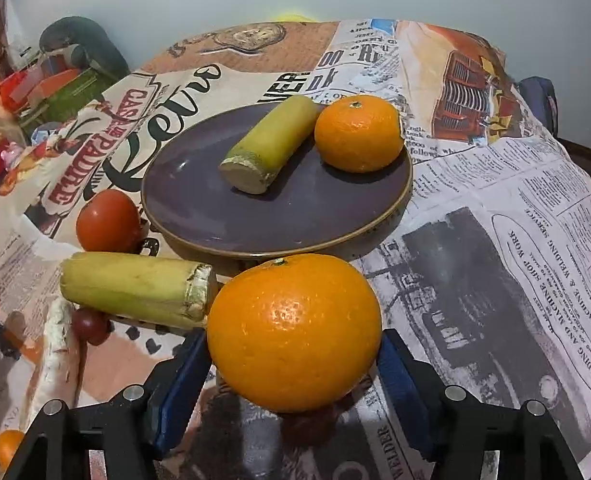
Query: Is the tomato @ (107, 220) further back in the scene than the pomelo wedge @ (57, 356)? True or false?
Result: True
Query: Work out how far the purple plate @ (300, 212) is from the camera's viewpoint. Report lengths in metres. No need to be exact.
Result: 0.18 metres
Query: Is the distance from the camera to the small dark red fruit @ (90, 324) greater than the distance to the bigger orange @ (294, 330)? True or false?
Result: True
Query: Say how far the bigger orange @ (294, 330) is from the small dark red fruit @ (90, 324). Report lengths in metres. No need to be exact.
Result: 0.13 metres
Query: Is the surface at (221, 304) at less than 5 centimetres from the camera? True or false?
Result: False
